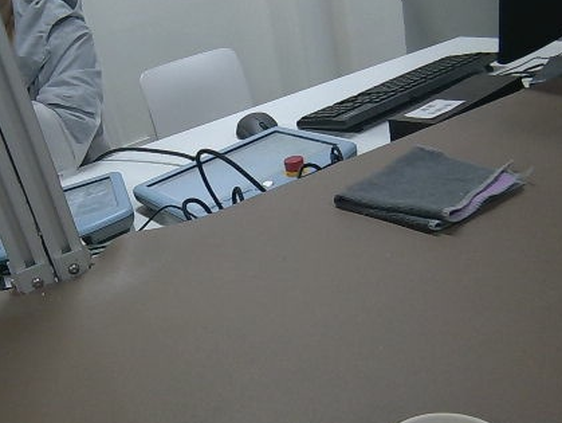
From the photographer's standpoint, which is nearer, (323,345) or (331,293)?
(323,345)

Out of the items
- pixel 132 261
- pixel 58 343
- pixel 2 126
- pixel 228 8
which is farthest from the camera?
pixel 228 8

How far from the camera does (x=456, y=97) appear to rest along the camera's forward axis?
97.2 centimetres

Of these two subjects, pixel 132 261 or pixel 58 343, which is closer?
pixel 58 343

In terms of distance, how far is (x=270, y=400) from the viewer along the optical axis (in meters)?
0.36

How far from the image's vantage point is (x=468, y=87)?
100.6cm

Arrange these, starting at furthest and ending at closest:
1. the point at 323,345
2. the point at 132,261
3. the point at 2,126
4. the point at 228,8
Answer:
the point at 228,8 → the point at 132,261 → the point at 2,126 → the point at 323,345

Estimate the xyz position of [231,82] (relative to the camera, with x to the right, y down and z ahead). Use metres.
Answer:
(-0.163, -0.418, 2.058)

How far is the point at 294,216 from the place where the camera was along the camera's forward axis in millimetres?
589

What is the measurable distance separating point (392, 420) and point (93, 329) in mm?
243

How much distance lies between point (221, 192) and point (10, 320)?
0.42 m

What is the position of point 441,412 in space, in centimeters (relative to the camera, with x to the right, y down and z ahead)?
(8.5, 10.7, 33.1)

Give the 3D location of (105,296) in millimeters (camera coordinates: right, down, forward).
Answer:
(-147, 70, 509)

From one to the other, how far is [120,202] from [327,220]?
1.479ft

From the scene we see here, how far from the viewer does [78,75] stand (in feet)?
4.18

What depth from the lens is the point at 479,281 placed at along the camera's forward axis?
0.44 m

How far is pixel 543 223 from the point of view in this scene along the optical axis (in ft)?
1.64

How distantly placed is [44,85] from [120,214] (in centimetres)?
52.9

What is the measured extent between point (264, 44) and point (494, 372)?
2538mm

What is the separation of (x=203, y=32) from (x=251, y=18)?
226 millimetres

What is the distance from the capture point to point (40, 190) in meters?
0.51

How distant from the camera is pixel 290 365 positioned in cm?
38.8

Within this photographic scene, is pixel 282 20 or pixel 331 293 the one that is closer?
pixel 331 293
